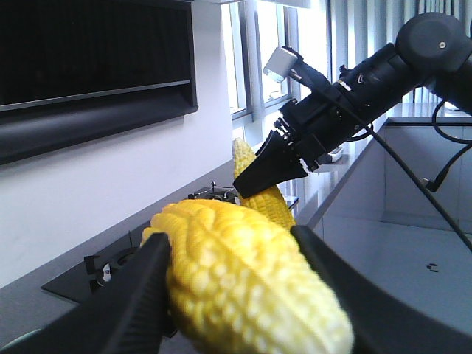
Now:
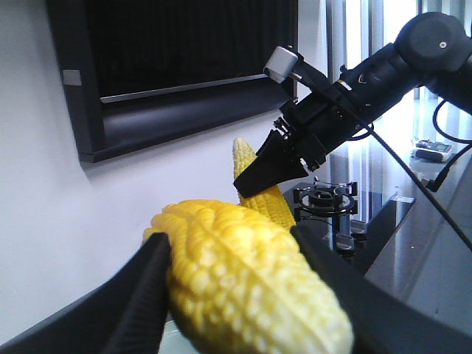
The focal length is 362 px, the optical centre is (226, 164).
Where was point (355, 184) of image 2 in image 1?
hidden
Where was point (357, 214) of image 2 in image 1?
hidden
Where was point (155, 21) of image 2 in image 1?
[28, 27]
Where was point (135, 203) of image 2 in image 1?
[19, 209]
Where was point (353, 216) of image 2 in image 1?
hidden
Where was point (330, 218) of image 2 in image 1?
hidden
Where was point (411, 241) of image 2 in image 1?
hidden
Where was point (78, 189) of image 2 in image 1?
out of view
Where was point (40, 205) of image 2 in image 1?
out of view
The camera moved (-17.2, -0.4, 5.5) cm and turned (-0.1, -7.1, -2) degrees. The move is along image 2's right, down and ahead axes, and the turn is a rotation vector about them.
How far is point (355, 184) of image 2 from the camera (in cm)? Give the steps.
Same point in image 1: hidden, so can't triangulate
Depth by eye ≈ 115.1 cm
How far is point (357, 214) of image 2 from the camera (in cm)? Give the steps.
Same point in image 1: hidden, so can't triangulate
Depth by eye ≈ 104.0 cm
